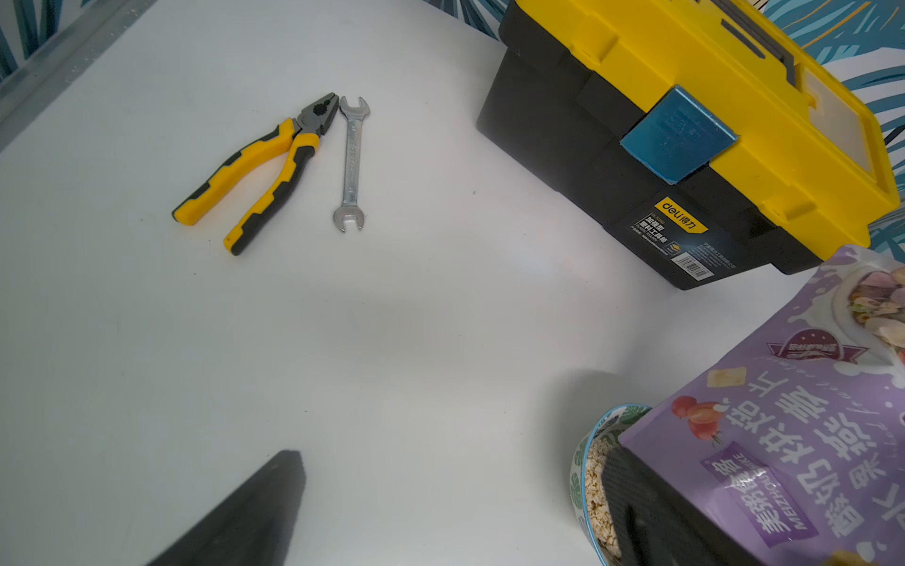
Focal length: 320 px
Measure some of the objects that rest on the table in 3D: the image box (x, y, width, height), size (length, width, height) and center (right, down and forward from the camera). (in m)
yellow black pliers: [172, 93, 166, 162]; [0.167, 0.052, 0.018]; [-0.148, -0.096, 0.274] m

